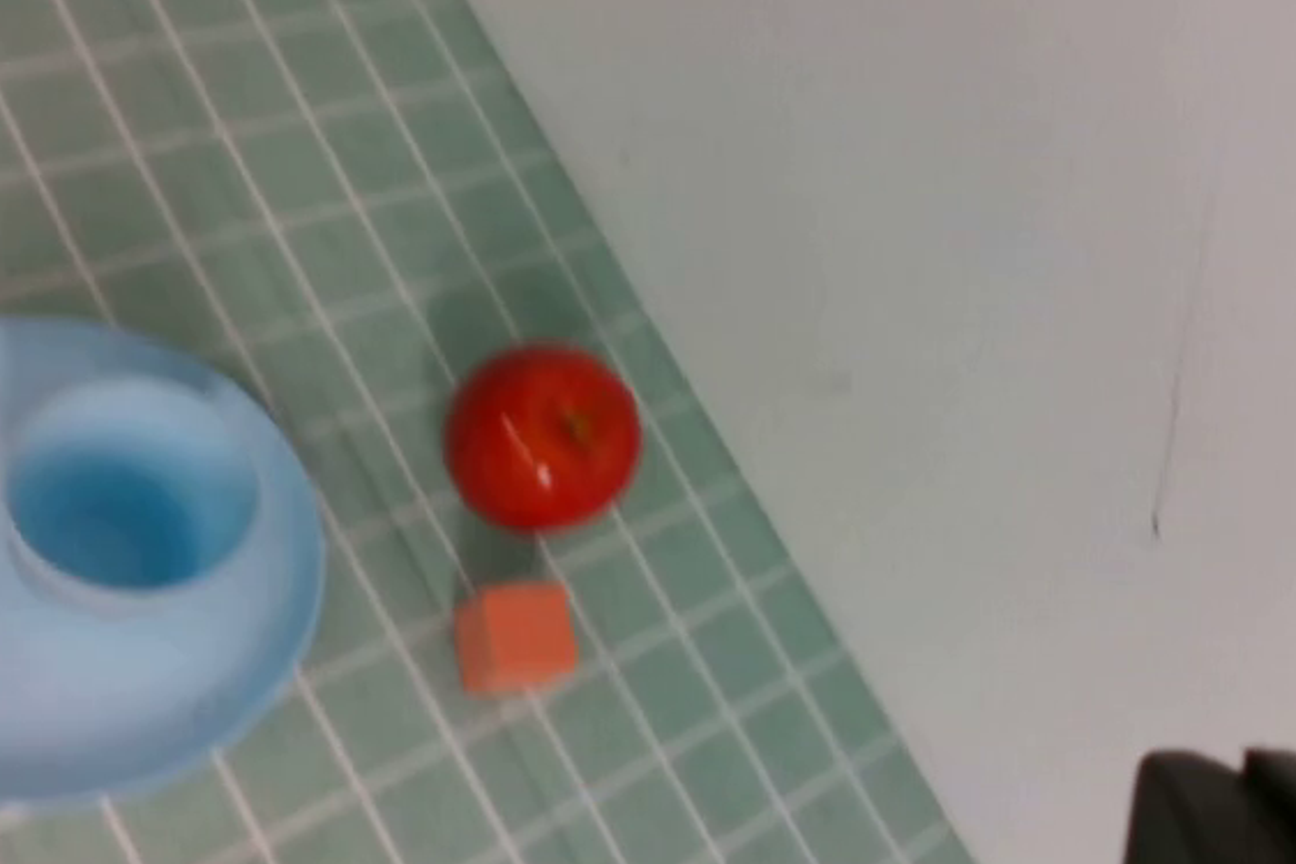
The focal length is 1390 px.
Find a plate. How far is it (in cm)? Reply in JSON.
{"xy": [86, 720], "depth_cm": 50.1}
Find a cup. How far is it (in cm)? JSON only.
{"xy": [130, 505], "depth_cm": 52.2}
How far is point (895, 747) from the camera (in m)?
0.671
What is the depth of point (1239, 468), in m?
0.470
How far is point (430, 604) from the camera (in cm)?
58.6
